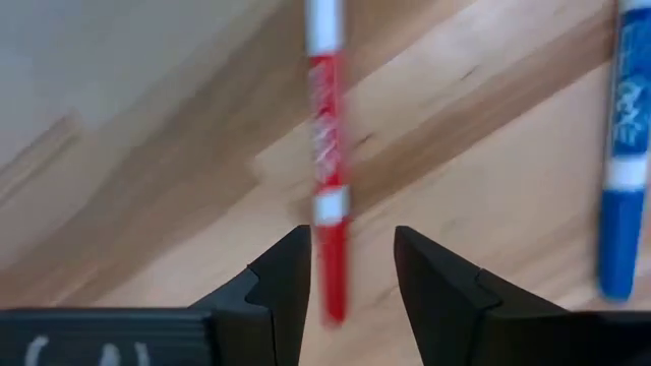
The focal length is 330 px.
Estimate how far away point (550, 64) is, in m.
0.120
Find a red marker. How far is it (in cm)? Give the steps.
Location: (323, 20)
Opposite edges: (315, 162), (344, 161)
Apparent size = sqrt((344 - 315)**2 + (162 - 161)**2) = 29 px
Physical size ~ 1.1 cm
Depth = focal length * physical size / apparent size = 330 * 1.1 / 29 = 12.5 cm
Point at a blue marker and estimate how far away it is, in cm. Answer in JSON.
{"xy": [625, 184], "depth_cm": 12.2}
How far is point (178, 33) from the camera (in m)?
0.119
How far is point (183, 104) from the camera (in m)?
0.126
